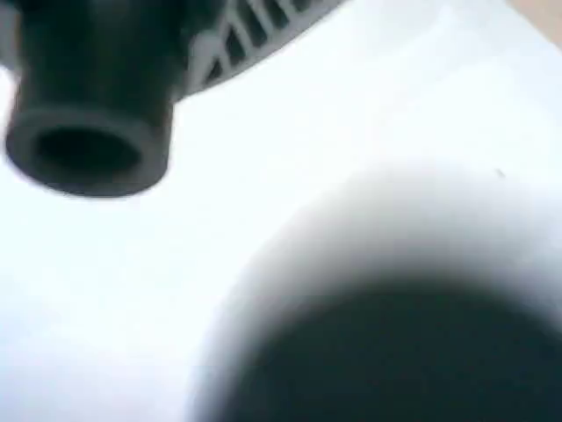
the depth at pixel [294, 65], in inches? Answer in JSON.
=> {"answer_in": 8.1}
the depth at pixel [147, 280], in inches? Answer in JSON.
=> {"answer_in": 9.5}
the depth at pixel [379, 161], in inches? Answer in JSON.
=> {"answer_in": 8.9}
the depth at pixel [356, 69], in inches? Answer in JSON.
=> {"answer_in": 8.2}
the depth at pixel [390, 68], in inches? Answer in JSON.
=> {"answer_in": 8.2}
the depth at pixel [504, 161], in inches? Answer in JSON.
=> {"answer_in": 9.0}
